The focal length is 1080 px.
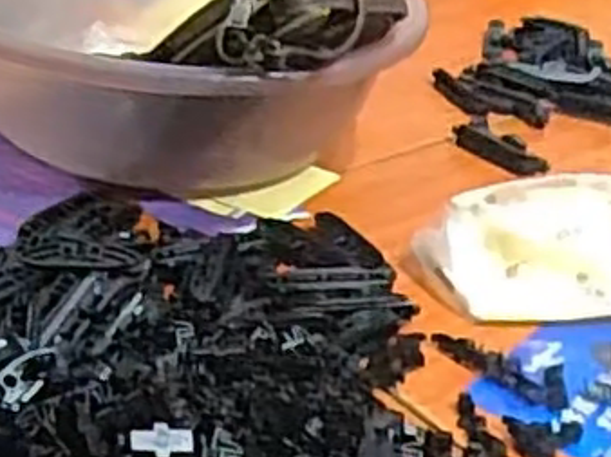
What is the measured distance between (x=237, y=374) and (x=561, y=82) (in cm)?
56.7

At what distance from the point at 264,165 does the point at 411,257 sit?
13.5 cm

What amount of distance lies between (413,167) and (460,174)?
0.035 m

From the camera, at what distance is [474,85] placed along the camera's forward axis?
960 millimetres

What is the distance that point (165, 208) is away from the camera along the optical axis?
731 mm

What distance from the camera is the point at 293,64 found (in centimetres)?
63.8

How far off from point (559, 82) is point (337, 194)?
295mm

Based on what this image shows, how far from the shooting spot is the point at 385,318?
24.76 inches

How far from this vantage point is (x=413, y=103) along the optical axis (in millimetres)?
941

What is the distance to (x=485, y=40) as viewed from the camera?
1.082 meters

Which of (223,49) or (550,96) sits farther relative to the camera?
(550,96)

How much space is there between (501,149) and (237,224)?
0.245m

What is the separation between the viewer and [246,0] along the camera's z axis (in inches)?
25.76

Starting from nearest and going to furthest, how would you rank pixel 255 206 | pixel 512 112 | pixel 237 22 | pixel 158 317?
1. pixel 158 317
2. pixel 237 22
3. pixel 255 206
4. pixel 512 112

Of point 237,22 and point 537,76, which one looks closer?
point 237,22

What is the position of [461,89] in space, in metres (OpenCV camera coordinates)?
(0.135, -0.121, 0.955)

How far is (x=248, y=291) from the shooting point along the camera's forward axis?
0.634 metres

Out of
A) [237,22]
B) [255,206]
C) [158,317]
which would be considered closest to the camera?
[158,317]

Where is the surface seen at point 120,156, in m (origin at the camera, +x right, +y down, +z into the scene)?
(-0.130, -0.051, 0.752)

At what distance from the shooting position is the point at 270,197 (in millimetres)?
750

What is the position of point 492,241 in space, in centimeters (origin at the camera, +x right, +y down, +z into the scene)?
(11.5, 0.8, 68.8)

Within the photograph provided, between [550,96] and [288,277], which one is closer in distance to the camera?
[288,277]
